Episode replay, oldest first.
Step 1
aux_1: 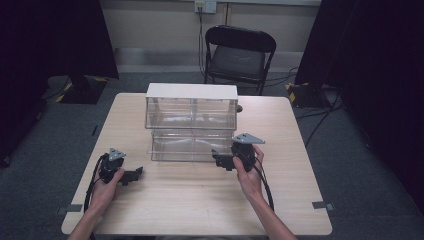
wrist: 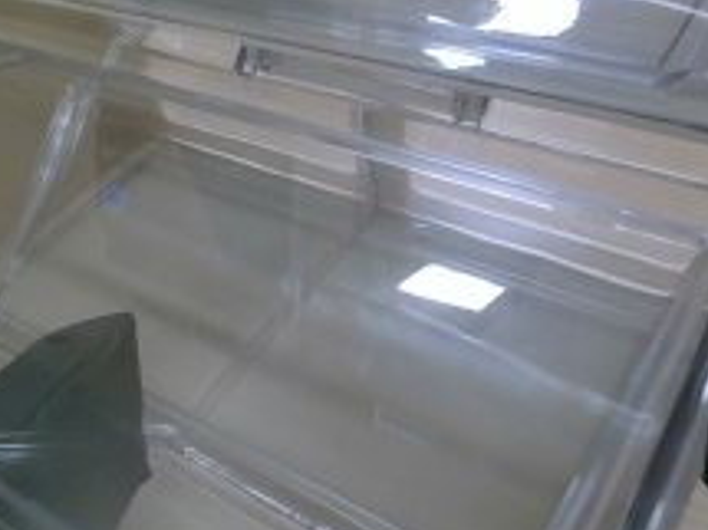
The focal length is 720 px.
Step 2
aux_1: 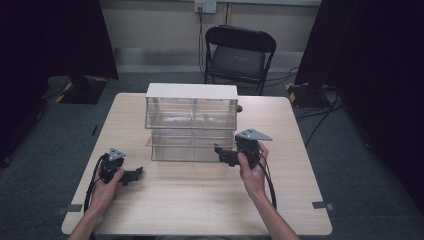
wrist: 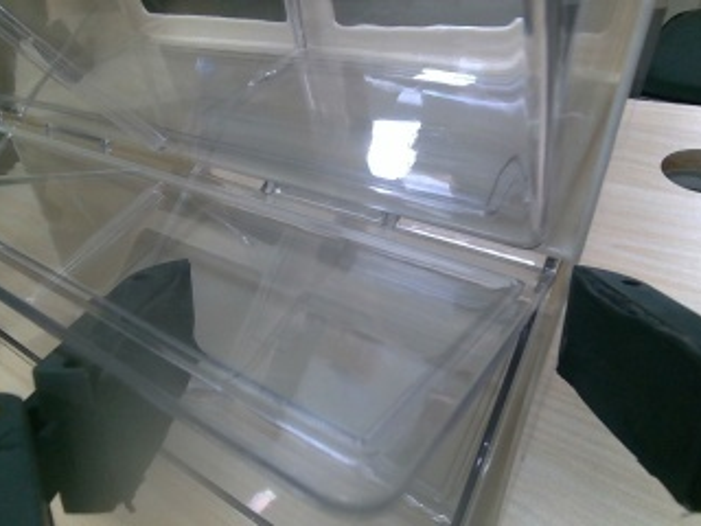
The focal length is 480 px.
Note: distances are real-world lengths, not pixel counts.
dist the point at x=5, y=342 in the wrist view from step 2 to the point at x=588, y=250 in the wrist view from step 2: 36.2 centimeters
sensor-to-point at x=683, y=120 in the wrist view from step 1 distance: 8.2 centimeters
